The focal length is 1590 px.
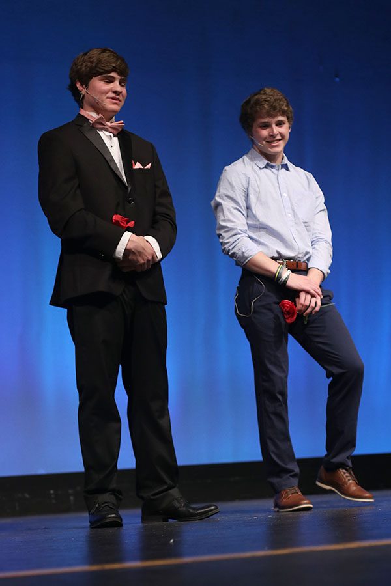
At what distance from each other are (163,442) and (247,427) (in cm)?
258

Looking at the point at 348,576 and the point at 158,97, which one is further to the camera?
the point at 158,97

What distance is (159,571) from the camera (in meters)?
2.72

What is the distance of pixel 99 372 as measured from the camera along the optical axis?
15.5 feet

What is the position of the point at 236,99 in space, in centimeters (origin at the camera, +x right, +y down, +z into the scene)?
(19, -93, 758)

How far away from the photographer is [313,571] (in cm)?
260

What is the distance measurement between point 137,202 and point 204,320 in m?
2.35

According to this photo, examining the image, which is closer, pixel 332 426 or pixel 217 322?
pixel 332 426

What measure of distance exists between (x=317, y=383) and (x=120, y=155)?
2.83 metres

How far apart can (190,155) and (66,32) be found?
833 mm

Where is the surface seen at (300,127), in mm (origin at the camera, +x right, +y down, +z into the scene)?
(510, -809, 7745)

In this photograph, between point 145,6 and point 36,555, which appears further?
point 145,6

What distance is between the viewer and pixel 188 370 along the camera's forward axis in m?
7.22

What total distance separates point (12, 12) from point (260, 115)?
182 cm

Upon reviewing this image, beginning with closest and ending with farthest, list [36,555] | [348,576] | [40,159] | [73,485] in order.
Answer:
[348,576], [36,555], [40,159], [73,485]

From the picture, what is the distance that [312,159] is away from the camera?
7.76 m

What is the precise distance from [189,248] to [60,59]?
1047 mm

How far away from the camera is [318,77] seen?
25.6ft

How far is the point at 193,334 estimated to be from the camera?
23.8ft

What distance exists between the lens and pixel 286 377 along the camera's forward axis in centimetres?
531

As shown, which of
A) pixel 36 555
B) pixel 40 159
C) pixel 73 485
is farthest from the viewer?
pixel 73 485

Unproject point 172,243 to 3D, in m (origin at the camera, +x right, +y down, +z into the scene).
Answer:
(-0.07, -0.16, 5.05)

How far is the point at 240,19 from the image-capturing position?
299 inches
